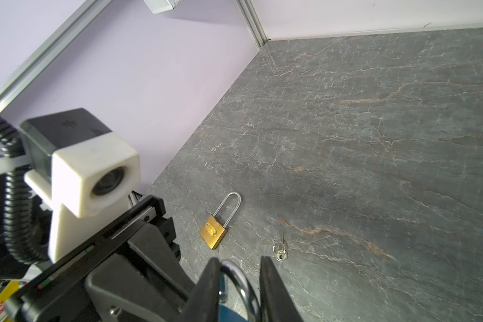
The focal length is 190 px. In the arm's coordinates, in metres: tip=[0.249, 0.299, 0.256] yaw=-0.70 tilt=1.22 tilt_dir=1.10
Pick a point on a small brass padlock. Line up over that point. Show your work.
Small brass padlock: at (211, 231)
Where the gripper would land: (334, 305)
Error right in the picture ~ -0.201 m
Error up in the picture ~ 0.124 m
Picture right, in the arm's axes = (cos(yaw), sin(yaw)) = (cos(-0.70), sin(-0.70)) = (0.765, -0.644)
Picture up, in the arm's axes = (-sin(yaw), cos(yaw)) = (0.644, 0.765)
Move = error right * picture right + error up * picture up = -0.201 * (0.765, -0.644) + 0.124 * (0.644, 0.765) = (-0.074, 0.224) m
Target = tip + move = (0.249, 0.299) + (-0.074, 0.224) = (0.175, 0.523) m
Distance to move = sqrt((-0.074)**2 + 0.224**2) = 0.236 m
Lined up before the move (within 0.02 m)? 0.236 >= 0.02, so no
